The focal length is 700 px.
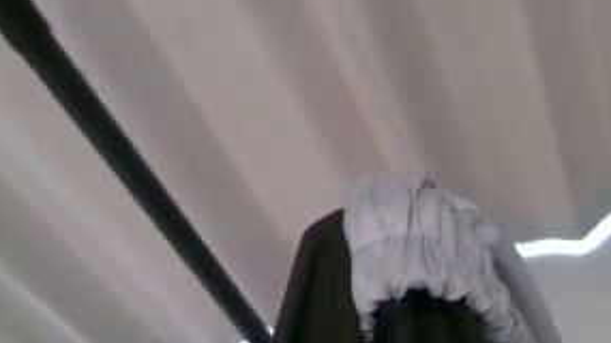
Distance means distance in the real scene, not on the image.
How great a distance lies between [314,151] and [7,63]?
0.519 m

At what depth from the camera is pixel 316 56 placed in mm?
1140

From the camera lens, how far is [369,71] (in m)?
1.155

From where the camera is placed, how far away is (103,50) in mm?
1095

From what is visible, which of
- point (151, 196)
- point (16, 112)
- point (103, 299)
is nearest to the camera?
point (151, 196)

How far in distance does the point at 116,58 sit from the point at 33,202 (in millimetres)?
348

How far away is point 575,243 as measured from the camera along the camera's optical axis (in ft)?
4.694

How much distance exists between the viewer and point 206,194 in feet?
4.237

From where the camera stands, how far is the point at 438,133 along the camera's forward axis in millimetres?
1252

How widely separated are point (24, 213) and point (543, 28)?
37.87 inches

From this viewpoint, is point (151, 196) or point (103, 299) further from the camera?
point (103, 299)

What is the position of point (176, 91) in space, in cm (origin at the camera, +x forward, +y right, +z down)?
(116.2, -21.2, -13.0)

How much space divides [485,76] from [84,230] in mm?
787

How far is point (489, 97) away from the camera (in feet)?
3.999

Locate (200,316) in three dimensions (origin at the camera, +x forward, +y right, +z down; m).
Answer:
(1.514, -0.234, 0.322)

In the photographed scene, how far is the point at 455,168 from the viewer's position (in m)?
1.304

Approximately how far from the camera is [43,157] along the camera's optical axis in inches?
47.43

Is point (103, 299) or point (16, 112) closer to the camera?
point (16, 112)

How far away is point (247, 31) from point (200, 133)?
21.3 cm

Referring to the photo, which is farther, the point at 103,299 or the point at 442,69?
the point at 103,299

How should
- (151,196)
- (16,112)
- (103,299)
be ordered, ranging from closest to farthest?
(151,196) < (16,112) < (103,299)

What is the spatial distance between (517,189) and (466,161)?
0.441ft

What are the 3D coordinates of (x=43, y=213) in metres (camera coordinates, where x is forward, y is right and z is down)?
(1.285, -0.488, 0.079)
